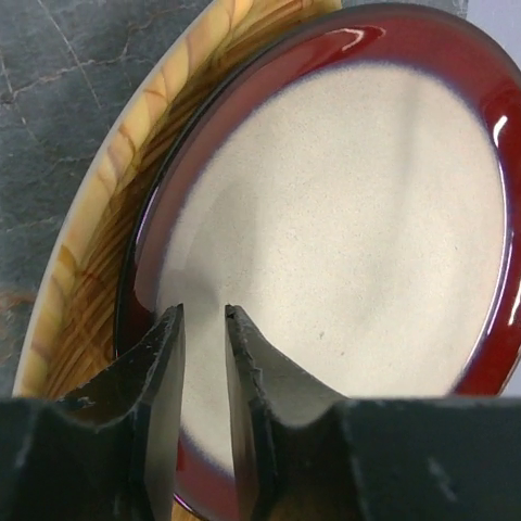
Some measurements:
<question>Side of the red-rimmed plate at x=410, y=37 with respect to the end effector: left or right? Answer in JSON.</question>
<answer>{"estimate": "right"}</answer>
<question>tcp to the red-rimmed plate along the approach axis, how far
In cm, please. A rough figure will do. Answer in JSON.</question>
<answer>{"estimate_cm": 8}</answer>
